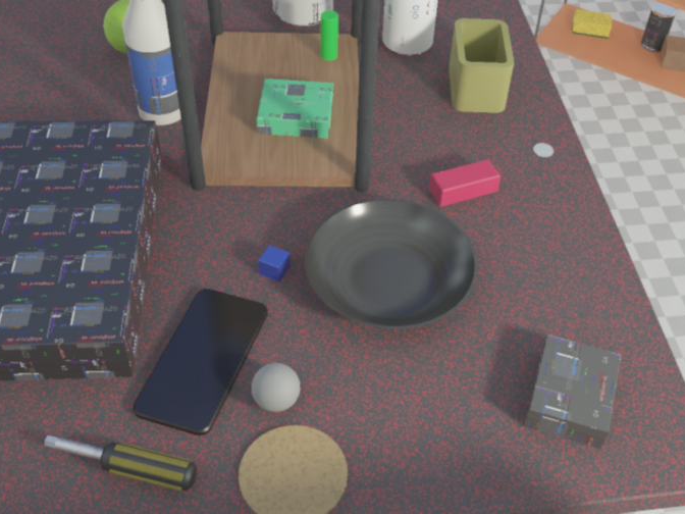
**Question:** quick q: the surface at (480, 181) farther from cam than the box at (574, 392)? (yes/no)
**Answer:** yes

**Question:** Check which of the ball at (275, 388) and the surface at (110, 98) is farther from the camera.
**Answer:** surface at (110, 98)

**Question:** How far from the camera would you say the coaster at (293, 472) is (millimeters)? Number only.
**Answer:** 769

